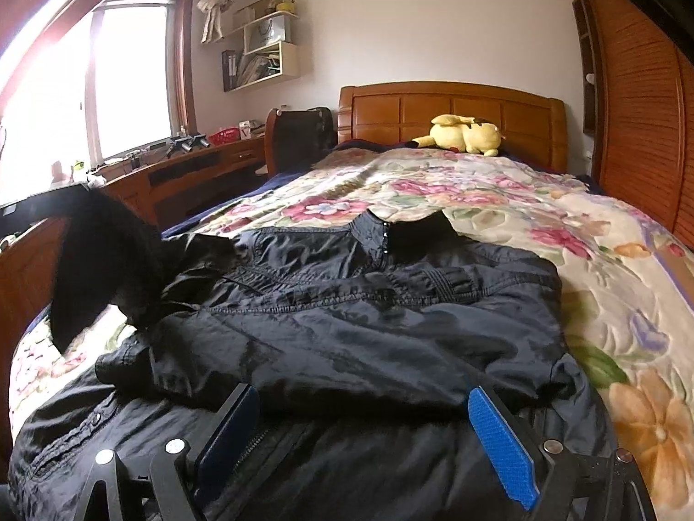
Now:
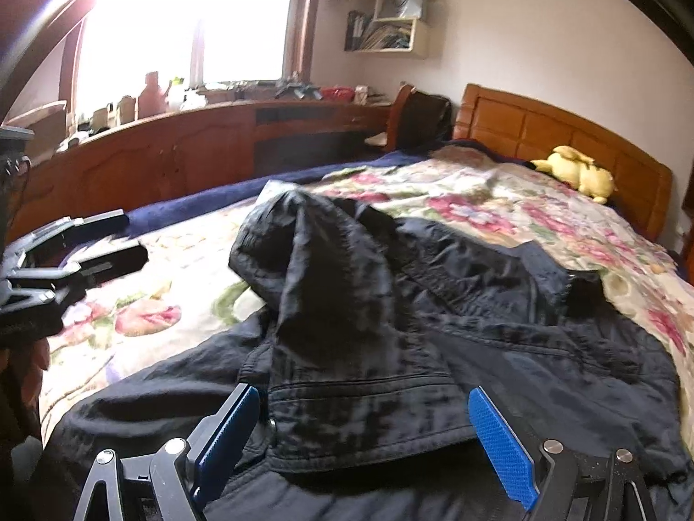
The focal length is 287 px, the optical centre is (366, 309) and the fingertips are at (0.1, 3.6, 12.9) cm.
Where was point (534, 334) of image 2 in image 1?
[323, 289]
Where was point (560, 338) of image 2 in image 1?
[353, 284]
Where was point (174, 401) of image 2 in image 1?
[70, 400]
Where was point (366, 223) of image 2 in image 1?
[193, 250]
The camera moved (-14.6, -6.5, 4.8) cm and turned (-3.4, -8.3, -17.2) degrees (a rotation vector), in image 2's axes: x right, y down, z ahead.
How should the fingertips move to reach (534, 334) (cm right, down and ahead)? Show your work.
In image 1: (323, 289)
Lens distortion: too large to triangulate
Depth ≈ 23.4 cm
Right of the camera ≈ 15.7 cm
Down from the camera ≈ 2.3 cm
From the fingertips = (right, down, depth) - fingertips = (15.7, 2.3, 23.4) - (0.1, 3.6, 12.9) = (15.6, -1.3, 10.5) cm
Between the fingers? no
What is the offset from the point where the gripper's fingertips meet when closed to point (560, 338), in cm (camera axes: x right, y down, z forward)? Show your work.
In image 1: (353, 284)
Lens distortion: too large to triangulate
Depth ≈ 23.1 cm
Right of the camera ≈ 18.8 cm
Down from the camera ≈ 2.8 cm
From the fingertips = (right, down, depth) - fingertips = (18.8, 2.8, 23.1) - (0.1, 3.6, 12.9) = (18.7, -0.8, 10.2) cm
Between the fingers? no
